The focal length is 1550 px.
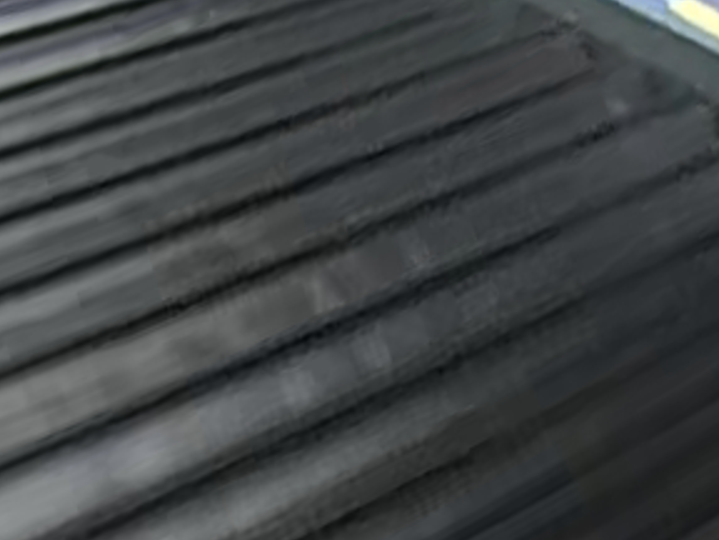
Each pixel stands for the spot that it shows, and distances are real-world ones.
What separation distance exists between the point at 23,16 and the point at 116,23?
1.91 inches

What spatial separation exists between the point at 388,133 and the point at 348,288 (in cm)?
9.6

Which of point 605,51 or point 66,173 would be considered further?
point 605,51

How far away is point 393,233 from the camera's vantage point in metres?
0.58

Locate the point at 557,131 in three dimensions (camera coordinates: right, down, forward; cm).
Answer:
(8.3, -5.8, 64.6)

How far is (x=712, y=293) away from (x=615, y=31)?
0.20m

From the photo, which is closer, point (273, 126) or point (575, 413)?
point (575, 413)

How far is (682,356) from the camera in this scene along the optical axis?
1.718ft

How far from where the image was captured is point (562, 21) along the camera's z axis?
2.355 ft

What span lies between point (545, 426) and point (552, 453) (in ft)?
0.03

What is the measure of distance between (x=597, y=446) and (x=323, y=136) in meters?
0.20

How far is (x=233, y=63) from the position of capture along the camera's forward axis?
0.69 m

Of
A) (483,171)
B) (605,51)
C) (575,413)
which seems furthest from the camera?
(605,51)

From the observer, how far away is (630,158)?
0.64 metres

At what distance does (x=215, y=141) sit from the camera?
0.64m

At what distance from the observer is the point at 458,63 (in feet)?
2.23

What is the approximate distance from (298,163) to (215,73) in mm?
88

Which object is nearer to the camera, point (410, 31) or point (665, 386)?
point (665, 386)

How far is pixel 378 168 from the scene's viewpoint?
0.62 m

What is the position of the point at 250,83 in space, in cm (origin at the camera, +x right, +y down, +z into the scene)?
(-4.7, -8.1, 67.5)

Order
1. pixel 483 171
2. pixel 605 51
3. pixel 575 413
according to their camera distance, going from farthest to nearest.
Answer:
1. pixel 605 51
2. pixel 483 171
3. pixel 575 413

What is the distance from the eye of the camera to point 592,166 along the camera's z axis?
628 mm

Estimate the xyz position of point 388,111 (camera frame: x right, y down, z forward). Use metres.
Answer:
(0.012, -0.066, 0.652)
